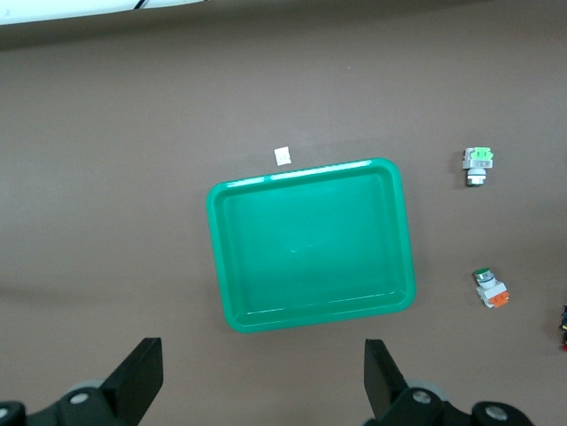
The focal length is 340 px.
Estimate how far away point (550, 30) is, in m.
0.568
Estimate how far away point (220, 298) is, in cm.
63.2
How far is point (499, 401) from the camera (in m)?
0.630
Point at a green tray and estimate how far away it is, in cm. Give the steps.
Position in the image: (312, 248)
Edges: (215, 260), (408, 231)
Size in pixels = √((408 - 215)² + (260 - 231)²) = 195 px
Real size ≈ 33.4 cm
Distance from the camera = focal length × real size / size in pixels = 340 × 33.4 / 195 = 58.2 cm
